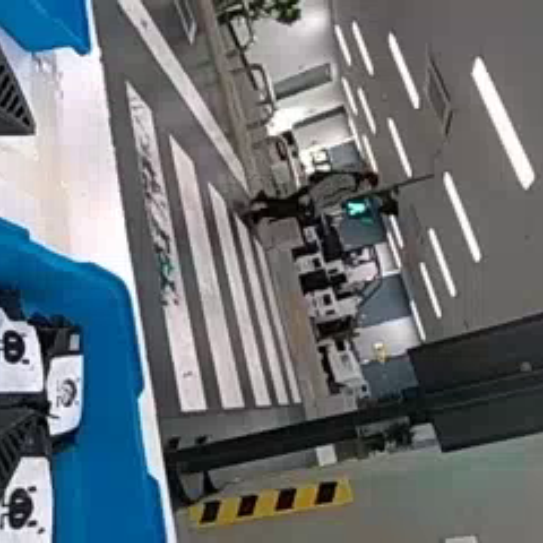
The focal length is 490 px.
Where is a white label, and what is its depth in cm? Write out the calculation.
Position in the image: (7, 365)
Opposite edges: (3, 310), (8, 391)
Apparent size = sqrt((8 - 3)^2 + (391 - 310)^2) = 81 px
Actual size: about 6.0 cm
Distance = focal length * actual size / apparent size = 490 * 6.0 / 81 = 36.3 cm
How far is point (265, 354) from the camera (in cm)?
511.1
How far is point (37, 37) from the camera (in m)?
0.592
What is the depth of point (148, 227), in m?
2.984
